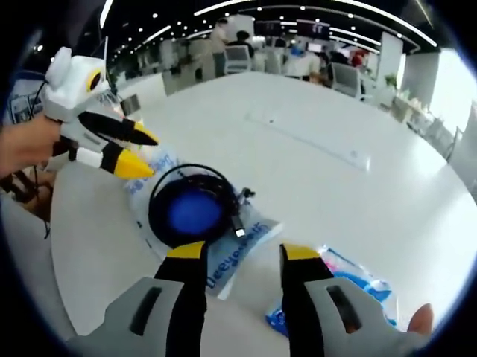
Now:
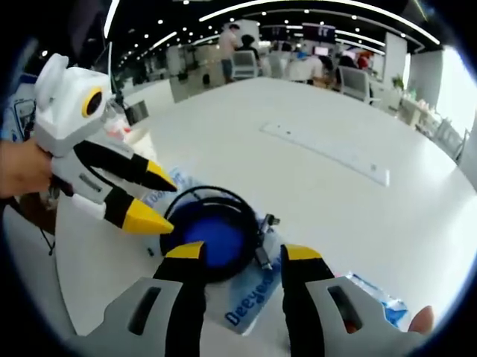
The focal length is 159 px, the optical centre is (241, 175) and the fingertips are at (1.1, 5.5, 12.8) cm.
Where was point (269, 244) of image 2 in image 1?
[245, 215]
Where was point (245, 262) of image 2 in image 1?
[222, 232]
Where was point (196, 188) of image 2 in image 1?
[181, 166]
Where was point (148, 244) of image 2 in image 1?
[138, 218]
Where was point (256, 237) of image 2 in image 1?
[231, 206]
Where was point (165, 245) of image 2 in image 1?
[153, 216]
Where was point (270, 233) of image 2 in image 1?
[246, 205]
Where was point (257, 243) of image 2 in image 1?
[232, 212]
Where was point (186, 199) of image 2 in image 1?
[172, 177]
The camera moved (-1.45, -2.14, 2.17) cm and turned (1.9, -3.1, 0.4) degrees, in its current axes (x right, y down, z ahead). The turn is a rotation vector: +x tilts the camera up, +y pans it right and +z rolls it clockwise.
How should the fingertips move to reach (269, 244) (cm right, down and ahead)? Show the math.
Match in image 1: (245, 215)
Lens distortion: too large to triangulate
Estimated depth ≈ 15.4 cm
Right of the camera ≈ 2.9 cm
Down from the camera ≈ 7.2 cm
Offset = (right, down, depth) - fingertips = (2.9, 7.2, 15.4) - (1.1, 5.5, 12.8) = (1.8, 1.7, 2.6) cm
Is that point where the fingertips would close? no
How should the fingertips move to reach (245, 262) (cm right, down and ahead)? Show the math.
Match in image 1: (222, 232)
Lens distortion: too large to triangulate
Estimated depth ≈ 13.3 cm
Right of the camera ≈ 0.4 cm
Down from the camera ≈ 8.2 cm
Offset = (right, down, depth) - fingertips = (0.4, 8.2, 13.3) - (1.1, 5.5, 12.8) = (-0.7, 2.7, 0.5) cm
Is that point where the fingertips would close? no
